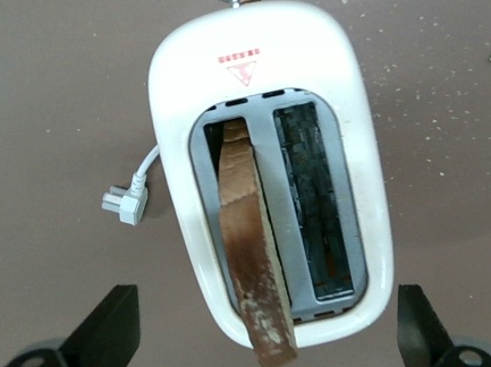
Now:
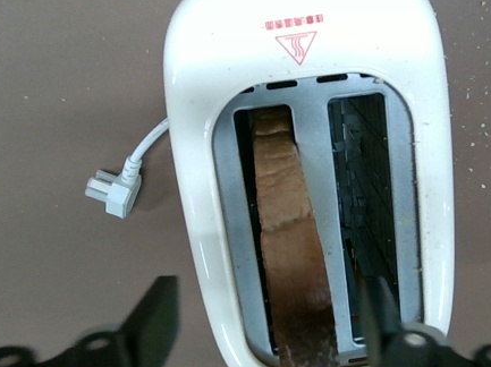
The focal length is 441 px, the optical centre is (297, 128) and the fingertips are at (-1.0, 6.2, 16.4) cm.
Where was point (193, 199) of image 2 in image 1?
[179, 195]
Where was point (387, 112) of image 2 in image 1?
[318, 116]
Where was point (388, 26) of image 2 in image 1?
[309, 51]
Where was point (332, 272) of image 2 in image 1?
[292, 244]
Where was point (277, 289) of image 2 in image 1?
[228, 241]
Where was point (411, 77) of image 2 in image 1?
[331, 87]
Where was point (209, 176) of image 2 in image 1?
[189, 175]
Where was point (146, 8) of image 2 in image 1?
[140, 49]
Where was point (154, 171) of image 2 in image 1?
[158, 184]
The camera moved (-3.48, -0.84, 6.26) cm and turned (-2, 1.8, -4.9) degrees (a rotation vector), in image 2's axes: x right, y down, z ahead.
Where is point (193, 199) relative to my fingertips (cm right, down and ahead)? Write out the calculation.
In image 1: (179, 195)
Lens distortion: small
Corrected for the turn = (179, 195) rotated by (2, -1.8, 4.9) degrees = (160, 169)
Shift in x = 160 - 193 = -33 px
Pixels from centre = 160 - 297 = -137 px
Depth = (focal length · move right - pixels from centre · move ahead) / shift = (441 · (-3.48) - (-137) · 6.26) / (-33) = (-1534.68 - (-857.62)) / (-33) = -677.06 / (-33) = 20.5 cm
Right of the camera = (x - centre x) · depth / focal length = (193 - 297) · 20.5 / 441 = -4.8 cm
Down from the camera = (y - centre y) · depth / focal length = (199 - 128) · 20.5 / 441 = 3.3 cm
From the fingertips = (right, down, depth) - fingertips = (-4.8, 3.3, 20.5) - (-1.0, 6.2, 16.4) = (-3.8, -2.9, 4.1) cm
Between the fingers? no
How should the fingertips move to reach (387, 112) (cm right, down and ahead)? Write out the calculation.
In image 1: (318, 116)
Lens distortion: small
Corrected for the turn = (318, 116) rotated by (2, -1.8, 4.9) degrees = (306, 102)
Shift in x = 306 - 387 = -81 px
Pixels from centre = 306 - 297 = 9 px
Depth = (focal length · move right - pixels from centre · move ahead) / shift = (441 · (-3.48) - 9 · 6.26) / (-81) = (-1534.68 - 56.34) / (-81) = -1591.02 / (-81) = 19.6 cm
Right of the camera = (x - centre x) · depth / focal length = (387 - 297) · 19.6 / 441 = 4.0 cm
Down from the camera = (y - centre y) · depth / focal length = (112 - 128) · 19.6 / 441 = -0.7 cm
From the fingertips = (right, down, depth) - fingertips = (4.0, -0.7, 19.6) - (-1.0, 6.2, 16.4) = (5.0, -6.9, 3.2) cm
Between the fingers? no
